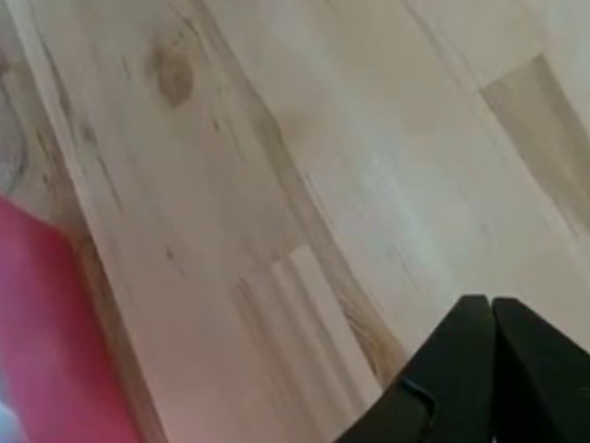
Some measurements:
- How far is pixel (288, 408) from me, looking through this camera? I need it in m.
- 0.283 m
- How far is pixel (349, 416) from me, looking through this camera? I need it in m.
- 0.272 m
- How far is pixel (549, 177) from me, looking through this camera? I need it in m.
- 0.268 m
- How far is pixel (460, 328) from me, looking through this camera? I need it in m.
- 0.089 m
